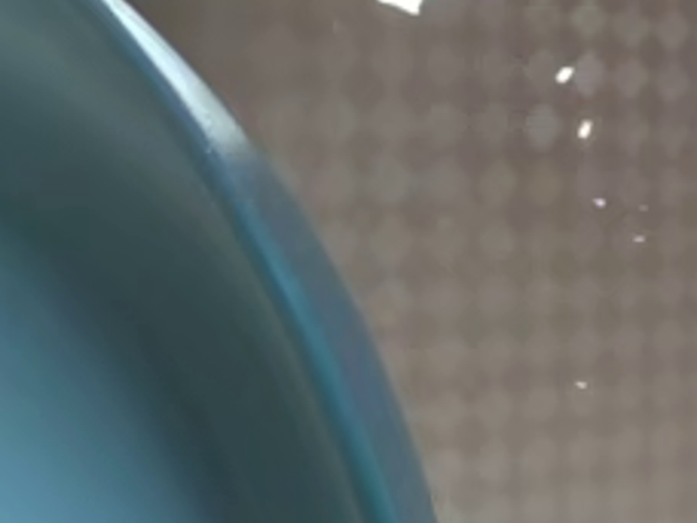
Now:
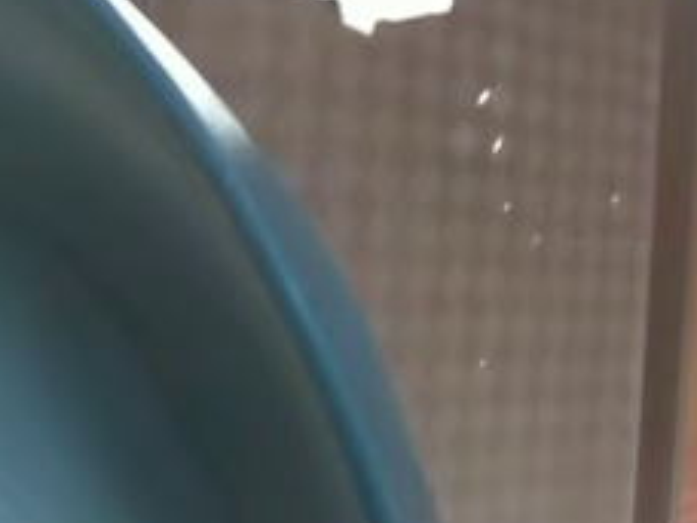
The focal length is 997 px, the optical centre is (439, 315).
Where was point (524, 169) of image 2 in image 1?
[620, 155]
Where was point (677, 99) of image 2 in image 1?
out of view
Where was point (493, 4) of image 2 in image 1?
out of view
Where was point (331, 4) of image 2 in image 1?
out of view
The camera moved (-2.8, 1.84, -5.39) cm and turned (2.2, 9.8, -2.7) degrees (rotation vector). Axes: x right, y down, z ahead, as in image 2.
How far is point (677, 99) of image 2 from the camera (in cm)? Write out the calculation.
Match in image 1: out of view, so can't triangulate
Depth ≈ 44.7 cm
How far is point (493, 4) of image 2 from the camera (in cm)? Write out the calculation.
Match in image 1: out of view, so can't triangulate
Depth ≈ 38.2 cm
